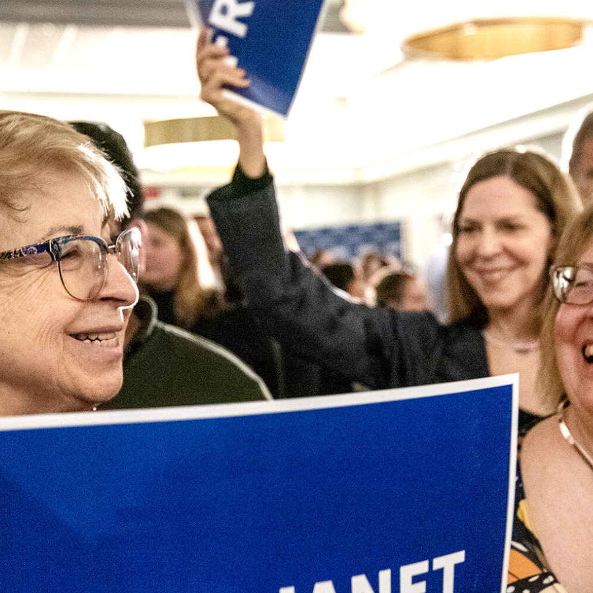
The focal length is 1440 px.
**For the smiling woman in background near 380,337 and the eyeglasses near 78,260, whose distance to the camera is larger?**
It's the smiling woman in background.

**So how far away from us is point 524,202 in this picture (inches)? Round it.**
Depth: 78 in.

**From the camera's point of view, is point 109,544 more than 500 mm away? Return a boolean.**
true

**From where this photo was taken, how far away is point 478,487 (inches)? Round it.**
I'd estimate 37 in.

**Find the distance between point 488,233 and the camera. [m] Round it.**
Approximately 1.97 m.

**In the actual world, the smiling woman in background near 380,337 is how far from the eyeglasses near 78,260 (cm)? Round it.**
It's about 95 cm.

